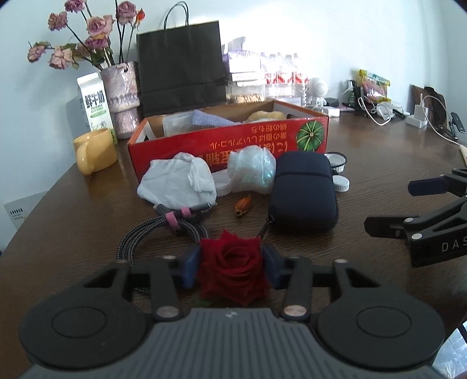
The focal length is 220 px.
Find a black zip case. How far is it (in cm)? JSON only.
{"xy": [303, 189], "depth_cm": 21.8}
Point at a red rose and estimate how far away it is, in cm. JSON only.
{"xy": [233, 271], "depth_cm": 12.8}
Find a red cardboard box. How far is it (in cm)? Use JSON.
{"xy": [228, 140], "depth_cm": 31.1}
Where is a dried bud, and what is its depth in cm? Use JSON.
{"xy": [243, 204], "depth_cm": 23.9}
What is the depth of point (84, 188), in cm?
34.3
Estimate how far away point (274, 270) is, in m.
0.100
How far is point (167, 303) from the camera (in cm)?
6.3
